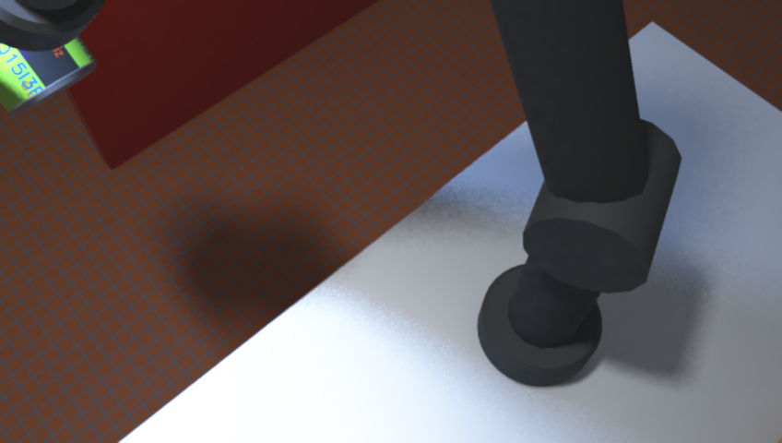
- depth at the spot at (x=697, y=401) (millimetres): 573
- the spot at (x=74, y=17) depth (millimetres): 423
- distance from camera to the spot at (x=79, y=65) (millimetres): 544
- the spot at (x=579, y=198) to the spot at (x=640, y=94) dist (millimetres): 381
- est. distance the spot at (x=79, y=65) to the spot at (x=231, y=140) (millimetres): 1031
- the spot at (x=231, y=140) depth value (millimetres): 1568
- range the spot at (x=74, y=17) to the spot at (x=200, y=197) (millimetres): 1096
